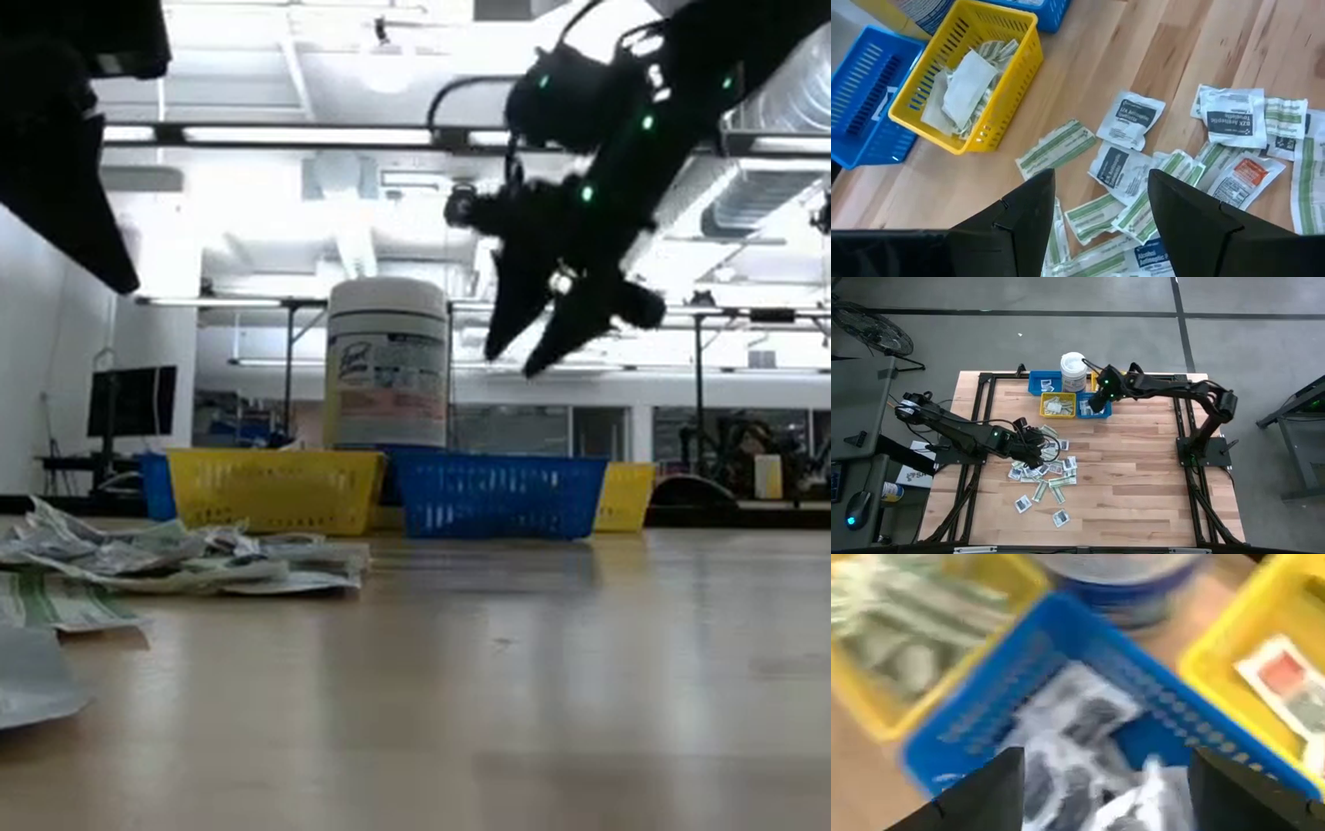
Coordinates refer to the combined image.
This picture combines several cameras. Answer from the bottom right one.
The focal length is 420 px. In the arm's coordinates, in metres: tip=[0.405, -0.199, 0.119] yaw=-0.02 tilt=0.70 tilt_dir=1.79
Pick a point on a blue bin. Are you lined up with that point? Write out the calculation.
Blue bin: pixel (1039, 639)
Going straight down, the gripper lands at: (1133, 788)
Error right in the image ≈ -0.045 m
Error up in the image ≈ 0.076 m
Image right, in the arm's axes = (cos(yaw), sin(yaw)) = (cos(-0.02), sin(-0.02)) = (1.000, -0.020)
Image up, in the arm's axes = (-sin(yaw), cos(yaw)) = (0.020, 1.000)
Move = error right * image right + error up * image up = -0.045 * (1.000, -0.020) + 0.076 * (0.020, 1.000) = (-0.043, 0.077) m
New position = tip + move = (0.405, -0.199) + (-0.043, 0.077) = (0.362, -0.122) m
Distance to move = sqrt((-0.043)^2 + 0.077^2) = 0.088 m
Lined up (within 0.02 m)? 0.088 >= 0.02, so no
